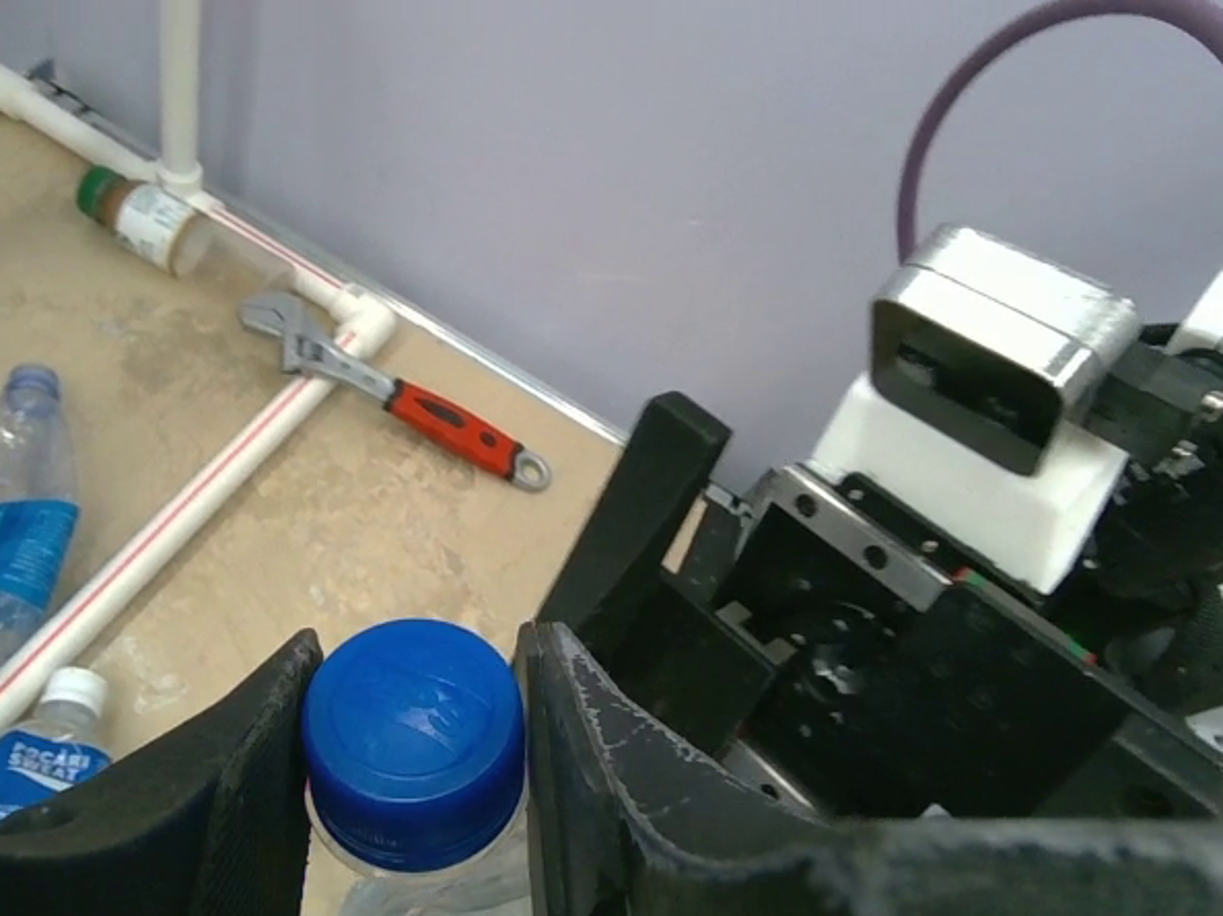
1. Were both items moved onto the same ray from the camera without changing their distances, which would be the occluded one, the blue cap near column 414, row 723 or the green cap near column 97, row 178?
The green cap
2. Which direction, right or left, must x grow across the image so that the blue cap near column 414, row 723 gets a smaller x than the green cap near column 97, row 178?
Left
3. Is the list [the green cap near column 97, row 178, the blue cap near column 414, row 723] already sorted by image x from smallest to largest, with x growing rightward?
Yes
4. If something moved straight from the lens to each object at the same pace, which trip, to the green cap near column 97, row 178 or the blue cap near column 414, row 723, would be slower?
The green cap
